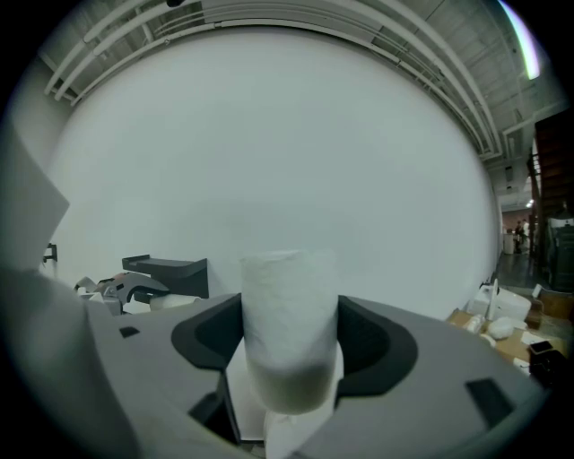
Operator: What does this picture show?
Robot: A fisheye view of a gripper's dark-padded jaws holding a white cylindrical object in front of a large white wall.
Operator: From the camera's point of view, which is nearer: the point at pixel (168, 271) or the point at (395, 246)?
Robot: It looks like the point at pixel (168, 271) is nearer.
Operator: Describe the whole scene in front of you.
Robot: Your gripper is closed around a white, roll-like object in the lower middle of the view. Behind it is a large plain white wall, with pipes and a bright light overhead. To the right there's a cluttered surface with white items on it, and beyond that an indoor area that reaches further back.
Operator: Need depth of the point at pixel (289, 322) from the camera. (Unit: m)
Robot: 0.069 metres, roughly.
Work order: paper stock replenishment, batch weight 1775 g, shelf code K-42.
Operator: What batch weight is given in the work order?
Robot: 1775 g
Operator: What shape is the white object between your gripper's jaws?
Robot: It is roughly cylindrical.
